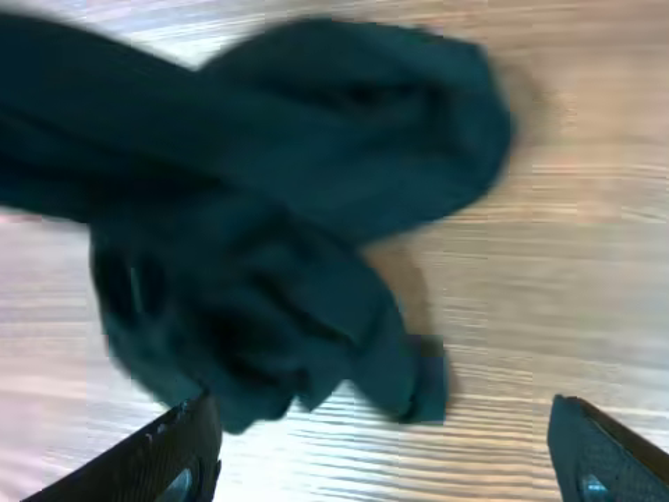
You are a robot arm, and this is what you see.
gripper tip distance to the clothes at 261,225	254 millimetres
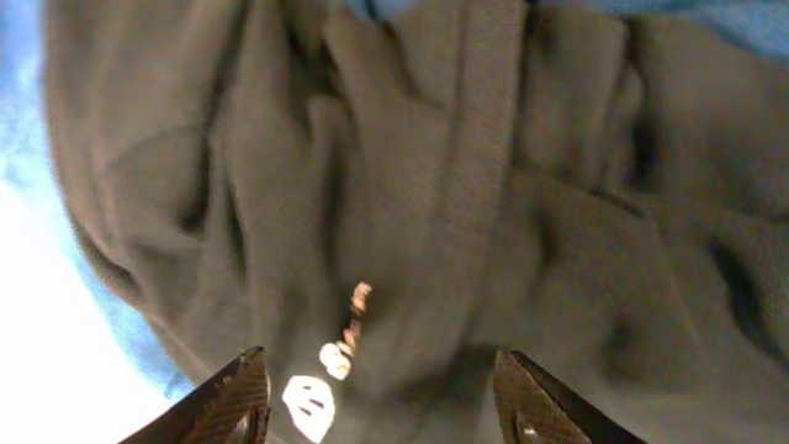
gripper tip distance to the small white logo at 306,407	37 millimetres
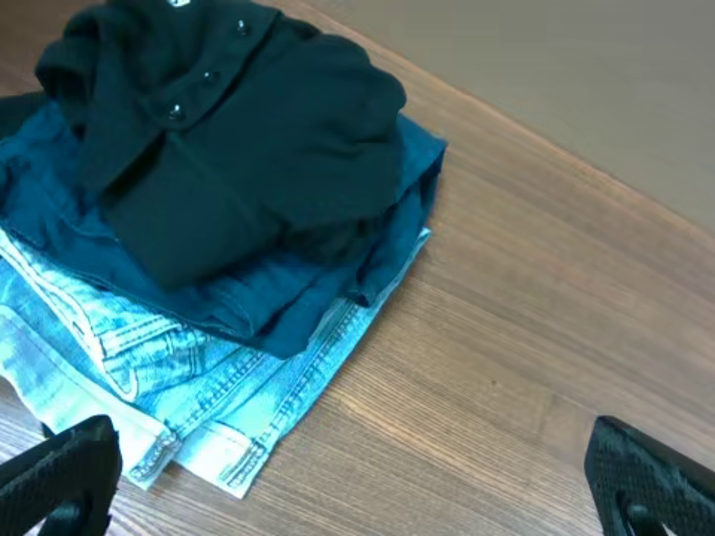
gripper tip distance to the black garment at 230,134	239 millimetres
